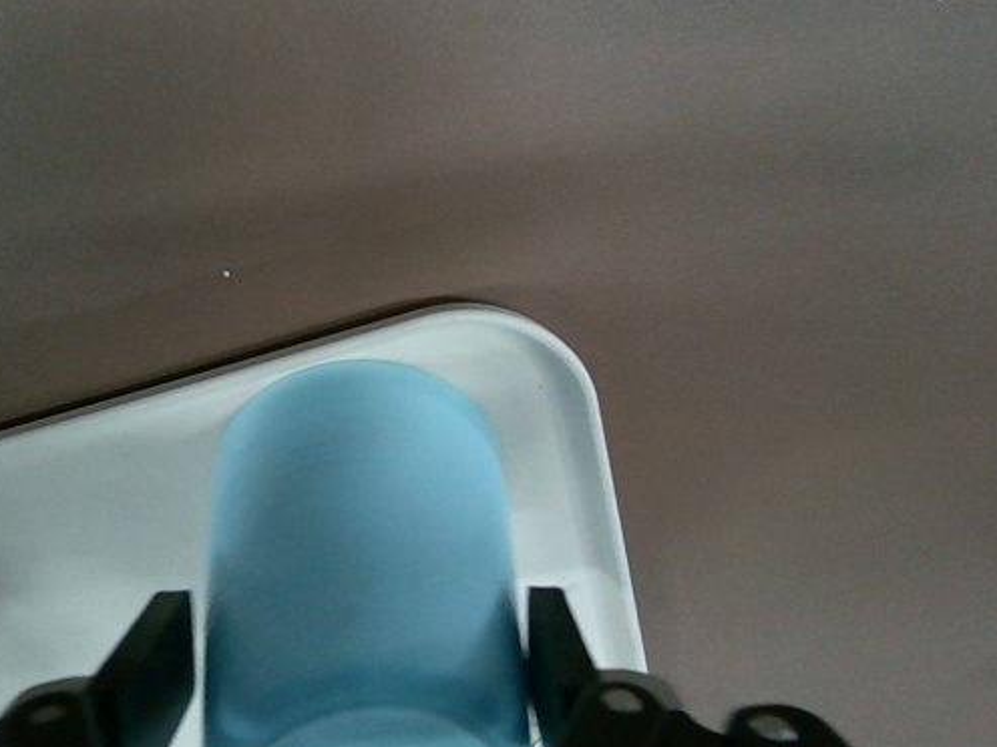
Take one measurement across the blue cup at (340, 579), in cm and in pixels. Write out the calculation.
Physical size ≈ 5.8 cm
Edges: (210, 579), (515, 579)
Size in pixels = 515 - 210 = 305 px
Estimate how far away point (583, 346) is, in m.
0.20
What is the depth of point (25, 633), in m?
0.21
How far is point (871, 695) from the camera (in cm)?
26.4
